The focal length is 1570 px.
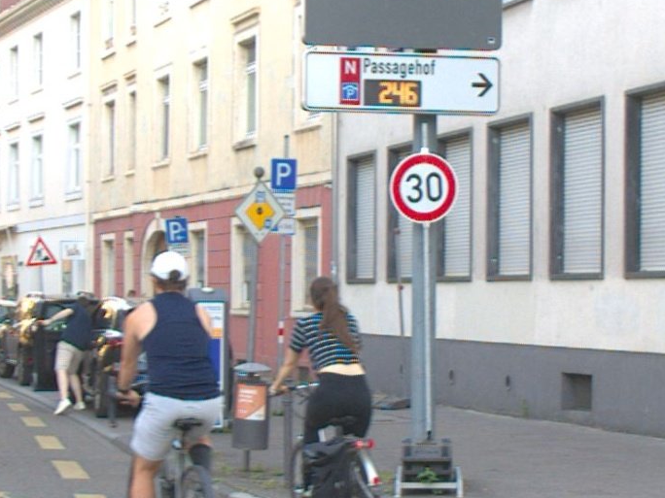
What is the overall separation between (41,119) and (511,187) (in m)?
30.1

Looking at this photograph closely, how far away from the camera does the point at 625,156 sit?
1825cm

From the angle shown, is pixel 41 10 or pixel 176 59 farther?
pixel 41 10

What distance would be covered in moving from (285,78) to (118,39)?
42.2 feet

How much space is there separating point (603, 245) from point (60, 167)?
30.4 meters

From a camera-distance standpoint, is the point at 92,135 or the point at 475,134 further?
the point at 92,135

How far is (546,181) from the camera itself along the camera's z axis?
65.9 ft

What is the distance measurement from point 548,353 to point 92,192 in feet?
84.5

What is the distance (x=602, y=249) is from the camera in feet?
62.4

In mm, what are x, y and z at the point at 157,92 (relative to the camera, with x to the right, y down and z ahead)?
(-4248, -3593, 37883)

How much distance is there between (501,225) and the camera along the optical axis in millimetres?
21454

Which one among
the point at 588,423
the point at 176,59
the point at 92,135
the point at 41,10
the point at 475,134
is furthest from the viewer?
the point at 41,10

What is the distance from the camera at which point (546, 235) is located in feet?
65.7

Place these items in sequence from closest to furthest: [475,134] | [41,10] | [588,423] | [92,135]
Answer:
[588,423] → [475,134] → [92,135] → [41,10]

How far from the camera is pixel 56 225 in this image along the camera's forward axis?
47105 mm

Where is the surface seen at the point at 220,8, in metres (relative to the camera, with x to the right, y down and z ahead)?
(-2.40, -4.90, 33.56)

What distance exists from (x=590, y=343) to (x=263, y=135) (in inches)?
517

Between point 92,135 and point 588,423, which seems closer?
point 588,423

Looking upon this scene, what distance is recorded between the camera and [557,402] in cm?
1974

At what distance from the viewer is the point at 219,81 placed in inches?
1321

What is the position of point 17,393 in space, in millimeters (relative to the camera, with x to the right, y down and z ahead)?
(-5442, 2383, 26997)

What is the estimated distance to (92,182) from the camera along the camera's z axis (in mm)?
43713

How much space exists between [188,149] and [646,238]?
62.2 ft
